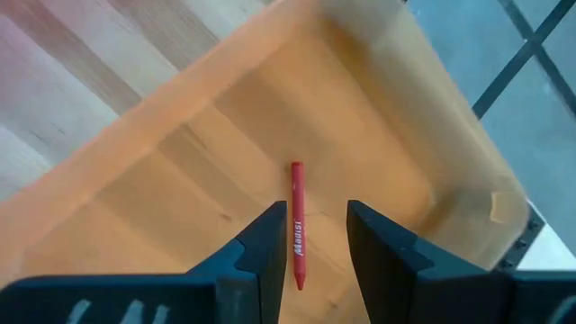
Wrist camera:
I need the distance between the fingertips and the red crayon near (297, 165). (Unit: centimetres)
approx. 9.1 cm
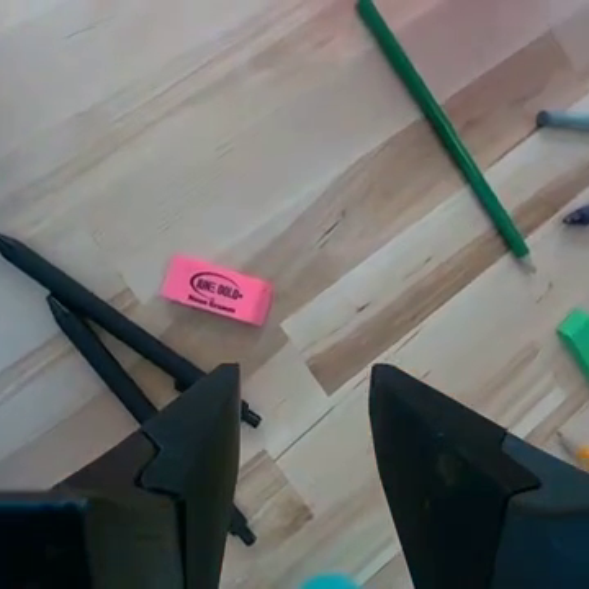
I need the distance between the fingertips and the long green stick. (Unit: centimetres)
approx. 22.1 cm
